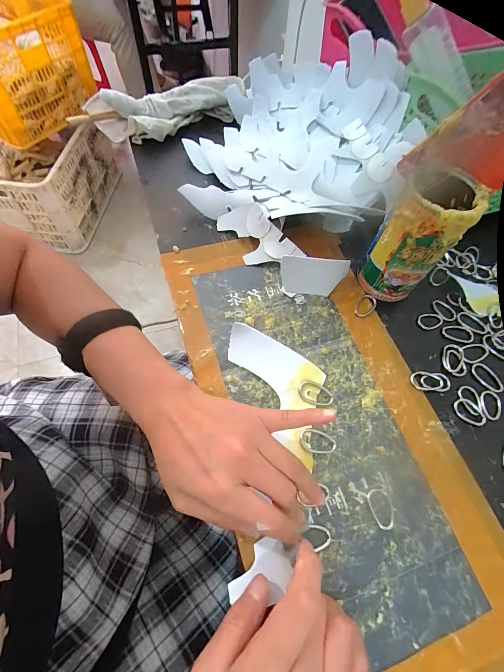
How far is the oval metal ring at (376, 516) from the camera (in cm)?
24.8
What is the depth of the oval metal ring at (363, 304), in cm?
34.4
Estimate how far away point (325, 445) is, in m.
0.268
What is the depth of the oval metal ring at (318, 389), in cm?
28.8
